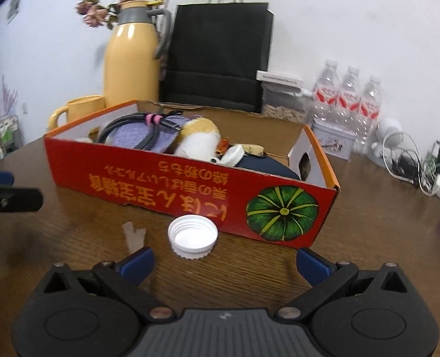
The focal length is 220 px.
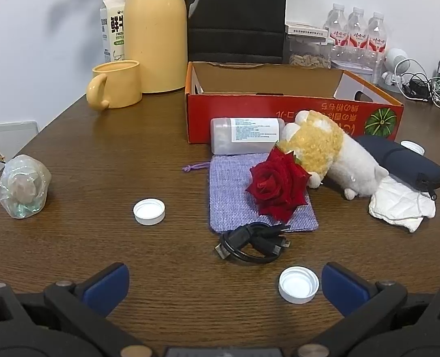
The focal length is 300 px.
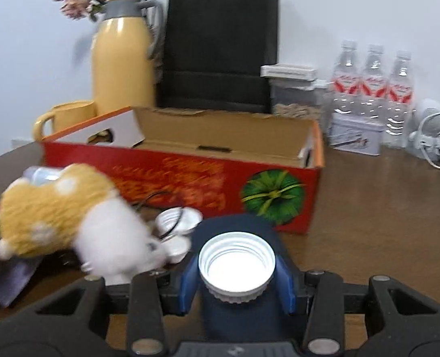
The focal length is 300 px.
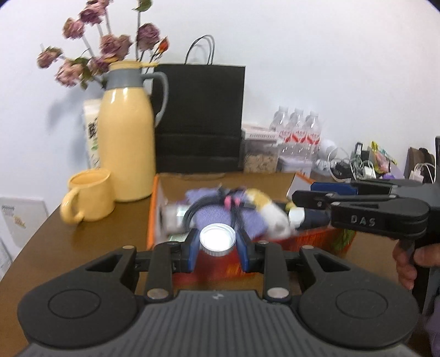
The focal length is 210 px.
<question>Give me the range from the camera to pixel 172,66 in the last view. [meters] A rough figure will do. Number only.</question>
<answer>0.48</answer>
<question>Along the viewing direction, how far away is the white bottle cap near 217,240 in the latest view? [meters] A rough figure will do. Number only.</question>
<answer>0.14</answer>
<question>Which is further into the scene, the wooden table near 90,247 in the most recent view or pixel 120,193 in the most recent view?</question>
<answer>pixel 120,193 in the most recent view</answer>
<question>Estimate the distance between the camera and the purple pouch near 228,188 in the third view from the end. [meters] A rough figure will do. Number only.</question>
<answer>0.29</answer>
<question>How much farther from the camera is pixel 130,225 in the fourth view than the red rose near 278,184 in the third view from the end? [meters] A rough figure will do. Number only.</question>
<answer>0.10</answer>
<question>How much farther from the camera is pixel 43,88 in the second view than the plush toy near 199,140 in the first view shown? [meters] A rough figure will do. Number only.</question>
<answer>0.61</answer>
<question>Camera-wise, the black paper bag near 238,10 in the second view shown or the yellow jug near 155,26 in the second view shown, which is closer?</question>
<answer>yellow jug</answer>
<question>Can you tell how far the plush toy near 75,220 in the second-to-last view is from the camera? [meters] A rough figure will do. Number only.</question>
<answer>0.20</answer>
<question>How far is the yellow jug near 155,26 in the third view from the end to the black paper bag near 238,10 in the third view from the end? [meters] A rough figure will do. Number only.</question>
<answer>0.23</answer>
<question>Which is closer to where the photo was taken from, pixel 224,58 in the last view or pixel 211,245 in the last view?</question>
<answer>pixel 211,245 in the last view</answer>
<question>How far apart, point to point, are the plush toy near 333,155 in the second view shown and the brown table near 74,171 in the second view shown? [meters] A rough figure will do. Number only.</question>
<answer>0.30</answer>
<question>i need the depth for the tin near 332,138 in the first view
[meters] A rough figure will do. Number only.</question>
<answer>0.43</answer>
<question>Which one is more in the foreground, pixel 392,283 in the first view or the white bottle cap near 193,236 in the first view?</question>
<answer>pixel 392,283 in the first view</answer>
